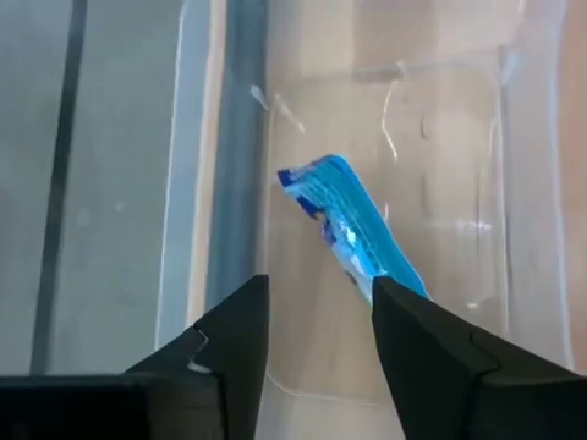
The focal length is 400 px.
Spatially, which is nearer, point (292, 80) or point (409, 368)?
point (409, 368)

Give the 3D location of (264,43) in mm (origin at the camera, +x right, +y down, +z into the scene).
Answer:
(-17, -103, 231)

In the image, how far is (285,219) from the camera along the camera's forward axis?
0.22 m

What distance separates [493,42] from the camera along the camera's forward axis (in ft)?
0.66

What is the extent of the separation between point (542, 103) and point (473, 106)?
30 mm

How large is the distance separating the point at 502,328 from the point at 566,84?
4.63 inches

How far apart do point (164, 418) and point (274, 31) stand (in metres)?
0.24

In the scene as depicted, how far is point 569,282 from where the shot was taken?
0.18m

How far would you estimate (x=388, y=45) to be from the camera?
0.709 feet

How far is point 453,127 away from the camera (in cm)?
20.0

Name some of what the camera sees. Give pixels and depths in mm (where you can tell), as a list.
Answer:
- bright blue granola bar (358,232): 174 mm
- clear plastic bin (466,172)

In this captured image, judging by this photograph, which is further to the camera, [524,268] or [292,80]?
[292,80]

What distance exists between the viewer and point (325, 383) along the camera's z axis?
0.20 meters

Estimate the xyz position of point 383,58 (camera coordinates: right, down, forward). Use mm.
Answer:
(49, -88, 216)

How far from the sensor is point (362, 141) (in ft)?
0.70

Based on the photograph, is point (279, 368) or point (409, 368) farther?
point (279, 368)

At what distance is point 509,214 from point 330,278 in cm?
9.0

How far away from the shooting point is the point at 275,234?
216 millimetres
